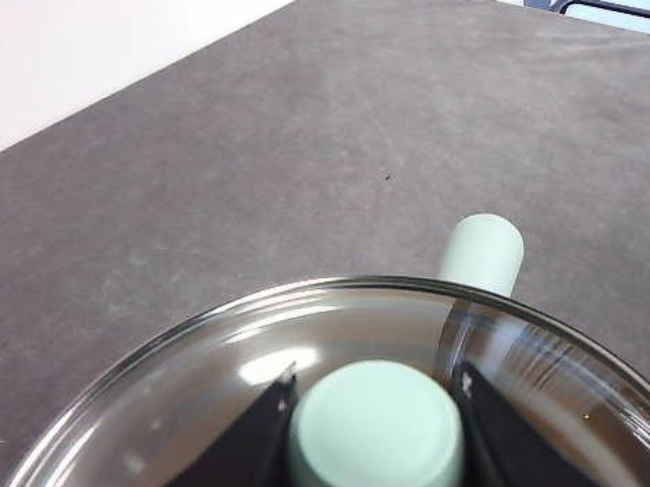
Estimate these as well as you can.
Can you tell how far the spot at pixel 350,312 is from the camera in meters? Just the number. 0.166
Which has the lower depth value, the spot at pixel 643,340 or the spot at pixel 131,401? spot at pixel 131,401
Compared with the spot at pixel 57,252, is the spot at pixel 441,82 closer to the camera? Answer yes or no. no
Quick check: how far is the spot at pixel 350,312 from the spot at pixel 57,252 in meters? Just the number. 0.335
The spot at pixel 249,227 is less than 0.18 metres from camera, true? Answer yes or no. no
